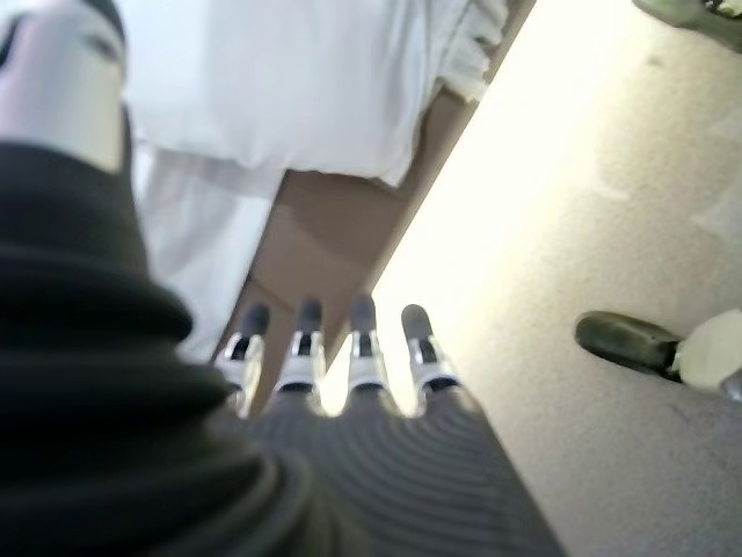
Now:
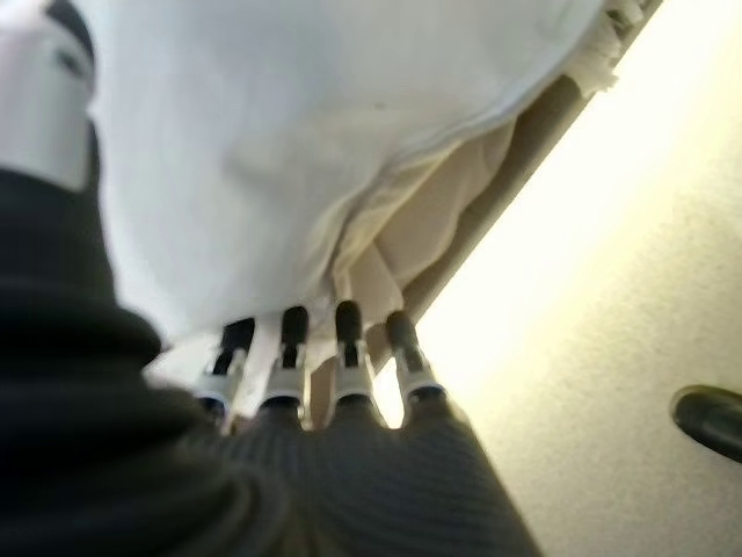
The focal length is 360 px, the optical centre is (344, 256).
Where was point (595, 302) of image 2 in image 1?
[511, 260]
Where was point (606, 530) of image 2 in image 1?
[538, 437]
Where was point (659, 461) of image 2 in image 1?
[569, 375]
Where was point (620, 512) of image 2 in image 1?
[547, 420]
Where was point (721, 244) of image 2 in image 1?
[597, 202]
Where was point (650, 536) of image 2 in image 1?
[571, 435]
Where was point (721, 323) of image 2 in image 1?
[602, 263]
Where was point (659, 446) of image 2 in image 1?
[568, 364]
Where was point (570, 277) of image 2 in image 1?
[491, 243]
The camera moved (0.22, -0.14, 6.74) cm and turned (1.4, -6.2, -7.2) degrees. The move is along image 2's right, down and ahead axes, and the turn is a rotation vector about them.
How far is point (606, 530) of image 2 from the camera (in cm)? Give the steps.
In image 1: (538, 437)
Lens distortion: small
Corrected for the turn = (538, 437) rotated by (-1.4, 6.2, 7.2) degrees = (567, 488)
Parallax in y = 488 - 530 = -42 px
Pixels from centre = 488 - 256 = 232 px
Depth = (focal length * move down - pixels from centre * move ahead) / parallax = (360 * (-0.14) - 232 * 6.74) / (-42) = (-50.4 - 1563.68) / (-42) = -1614.08 / (-42) = 38.4 cm
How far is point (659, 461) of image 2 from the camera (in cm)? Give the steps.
In image 1: (569, 375)
Lens distortion: too large to triangulate
Depth by eye ≈ 36.6 cm
